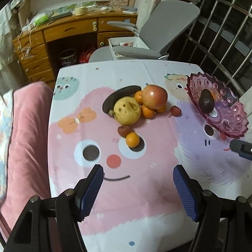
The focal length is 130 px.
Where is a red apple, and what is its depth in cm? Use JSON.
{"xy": [155, 96], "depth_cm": 29.6}
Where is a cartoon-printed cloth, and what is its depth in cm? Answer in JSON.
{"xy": [116, 202], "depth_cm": 25.2}
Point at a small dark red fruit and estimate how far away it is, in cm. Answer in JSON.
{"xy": [123, 130], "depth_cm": 30.3}
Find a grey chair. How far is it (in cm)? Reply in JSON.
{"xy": [158, 34], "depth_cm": 60.6}
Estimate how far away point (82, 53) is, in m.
1.20
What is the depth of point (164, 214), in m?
0.25
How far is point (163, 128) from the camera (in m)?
0.35
